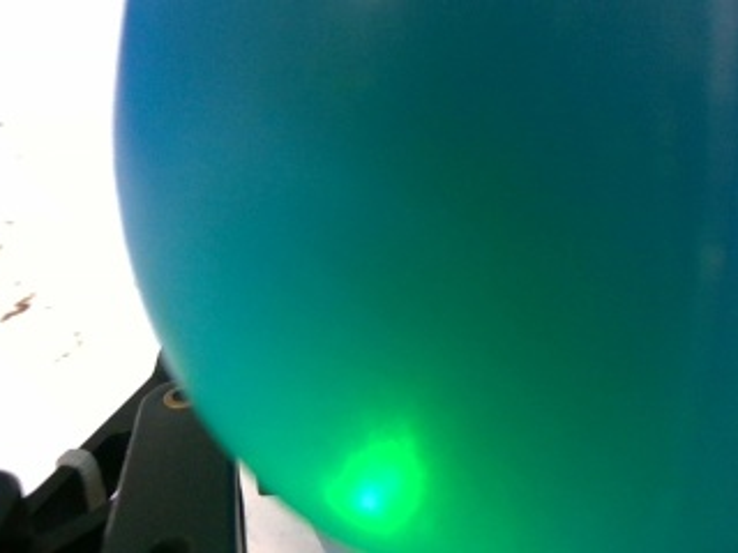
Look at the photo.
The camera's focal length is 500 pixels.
Can you tell me which is farther away, the spot at pixel 61,388 or the spot at pixel 155,438? Answer in a sentence. The farther one is the spot at pixel 61,388.
the spot at pixel 14,148 further from lens than the spot at pixel 24,427
Reply YES or NO. YES.
Estimate the camera's range to the spot at pixel 109,397. Tell me briefly. 0.187 m.
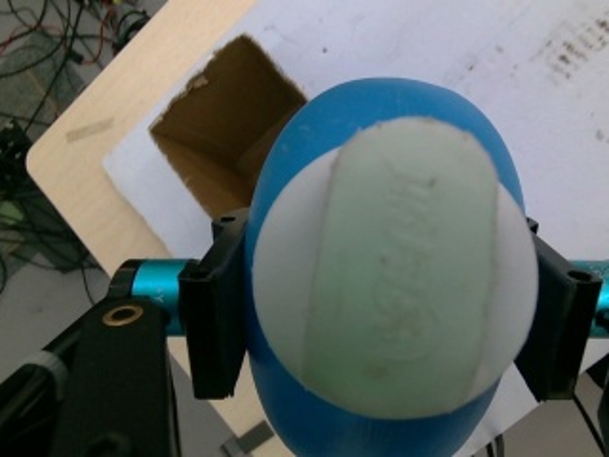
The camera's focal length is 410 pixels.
Can you tell me which is farther away, the spot at pixel 377,292 or the spot at pixel 552,130? Answer in a sentence. The farther one is the spot at pixel 552,130.
the spot at pixel 379,311 further from lens than the spot at pixel 77,198
Reply YES or NO. NO.
Estimate the camera's range to the spot at pixel 406,379. Tell me briefly. 0.063 m.
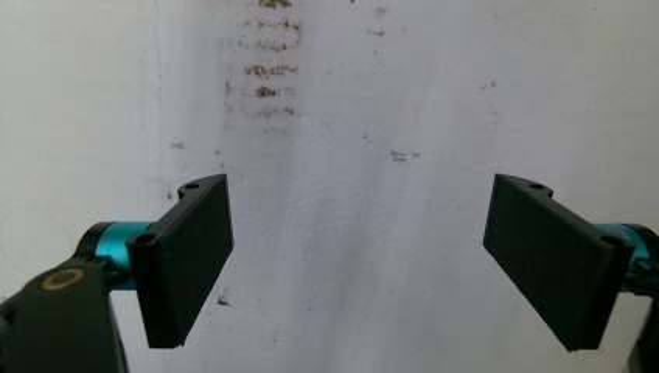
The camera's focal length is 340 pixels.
Can you tell me which is farther away, the spot at pixel 473,80 or the spot at pixel 589,286? Answer in a sentence. The farther one is the spot at pixel 473,80.
the spot at pixel 392,344 further from lens than the spot at pixel 602,117
Reply YES or NO. YES.
Estimate the camera's range to the spot at pixel 588,260. Tell me briefly. 0.069 m.
